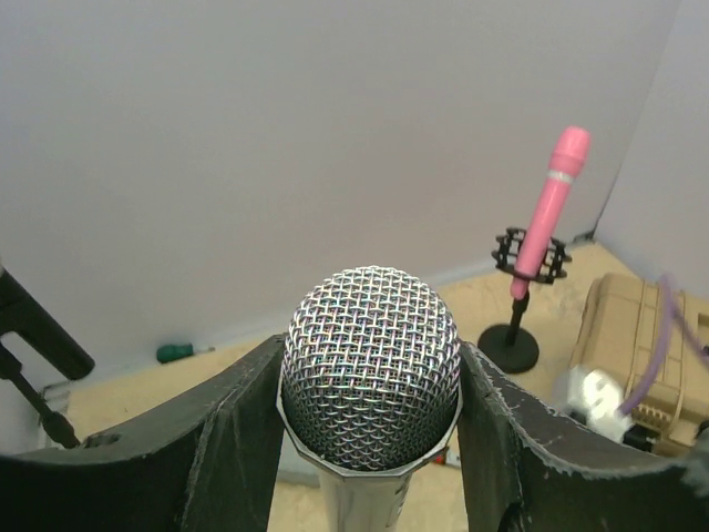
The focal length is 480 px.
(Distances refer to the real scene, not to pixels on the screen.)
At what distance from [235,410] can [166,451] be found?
0.027m

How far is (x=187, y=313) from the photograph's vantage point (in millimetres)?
852

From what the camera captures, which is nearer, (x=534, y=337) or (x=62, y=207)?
(x=62, y=207)

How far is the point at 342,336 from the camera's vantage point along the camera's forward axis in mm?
119

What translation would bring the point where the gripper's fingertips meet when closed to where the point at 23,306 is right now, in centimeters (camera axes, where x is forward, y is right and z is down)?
(38.4, -35.4, 1.7)

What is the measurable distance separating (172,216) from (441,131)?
0.444m

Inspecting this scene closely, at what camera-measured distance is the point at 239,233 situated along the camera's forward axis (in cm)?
78.6

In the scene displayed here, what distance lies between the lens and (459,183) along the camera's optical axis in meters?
0.866

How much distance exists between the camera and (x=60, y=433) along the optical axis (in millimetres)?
629

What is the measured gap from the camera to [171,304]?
32.64 inches

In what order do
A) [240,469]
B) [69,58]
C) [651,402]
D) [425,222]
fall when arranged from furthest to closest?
[425,222]
[69,58]
[651,402]
[240,469]

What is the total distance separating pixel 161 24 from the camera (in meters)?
0.575

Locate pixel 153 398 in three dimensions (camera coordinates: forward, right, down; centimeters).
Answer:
(80.6, -32.6, 21.6)

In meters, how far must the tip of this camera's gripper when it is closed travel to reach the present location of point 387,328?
0.031

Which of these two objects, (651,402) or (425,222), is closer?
(651,402)

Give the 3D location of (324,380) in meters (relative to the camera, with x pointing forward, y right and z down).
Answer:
(0.115, -0.007, 0.027)

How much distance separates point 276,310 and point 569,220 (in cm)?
67.8

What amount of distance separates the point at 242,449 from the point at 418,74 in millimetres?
703

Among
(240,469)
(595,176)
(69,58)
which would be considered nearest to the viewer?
(240,469)

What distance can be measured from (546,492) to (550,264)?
629 mm

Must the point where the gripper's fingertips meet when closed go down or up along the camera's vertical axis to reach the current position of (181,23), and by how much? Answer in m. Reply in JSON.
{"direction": "up", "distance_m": 0.311}

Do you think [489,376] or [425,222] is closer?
[489,376]

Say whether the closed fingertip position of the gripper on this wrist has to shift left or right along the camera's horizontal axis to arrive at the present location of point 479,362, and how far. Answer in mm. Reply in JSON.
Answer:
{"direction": "right", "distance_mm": 25}

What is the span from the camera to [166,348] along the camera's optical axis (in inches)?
34.33

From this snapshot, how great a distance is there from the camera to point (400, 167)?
0.804 meters

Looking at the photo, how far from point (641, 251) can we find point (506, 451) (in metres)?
1.085

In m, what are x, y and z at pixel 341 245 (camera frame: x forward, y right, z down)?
(0.868, -0.021, -0.037)
